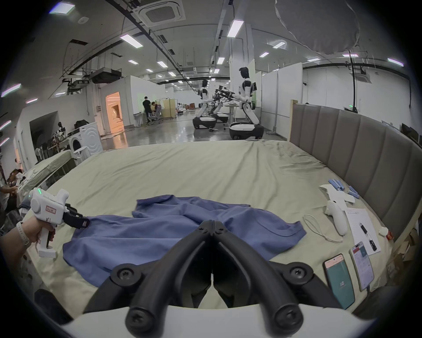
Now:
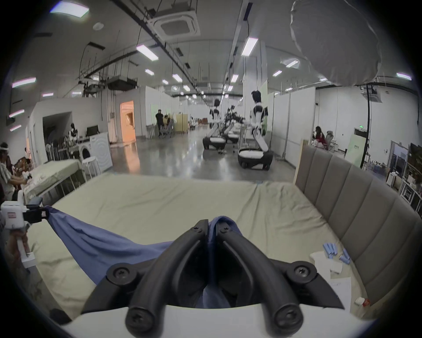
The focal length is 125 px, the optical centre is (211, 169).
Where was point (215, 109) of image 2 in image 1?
[204, 89]
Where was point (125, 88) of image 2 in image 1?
[110, 80]
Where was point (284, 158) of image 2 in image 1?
[275, 132]
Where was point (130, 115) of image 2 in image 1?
[115, 107]
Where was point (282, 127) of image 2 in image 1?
[272, 103]
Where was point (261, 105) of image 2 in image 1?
[250, 80]
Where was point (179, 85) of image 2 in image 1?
[164, 72]
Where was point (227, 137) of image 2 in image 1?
[217, 116]
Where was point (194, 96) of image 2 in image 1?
[179, 81]
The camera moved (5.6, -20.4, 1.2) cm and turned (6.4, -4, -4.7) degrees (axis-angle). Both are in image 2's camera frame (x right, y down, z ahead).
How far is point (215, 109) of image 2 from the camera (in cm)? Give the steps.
Same point in image 1: (204, 89)
Lens distortion: too large to triangulate
Depth ≈ 345.2 cm
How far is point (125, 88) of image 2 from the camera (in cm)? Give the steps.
Same point in image 1: (110, 80)
Lens distortion: too large to triangulate
Depth ≈ 503.2 cm
